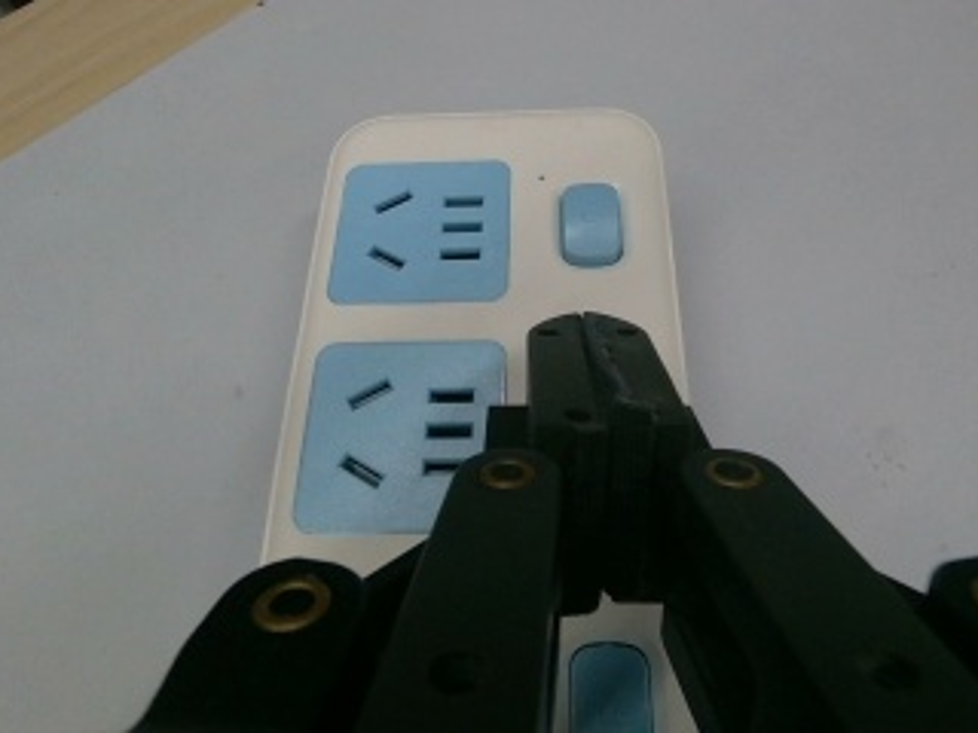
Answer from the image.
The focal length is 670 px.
Q1. How wide is the blue switch at pixel x=591, y=224 where the fingers would close on it, in cm?
A1. 1.2

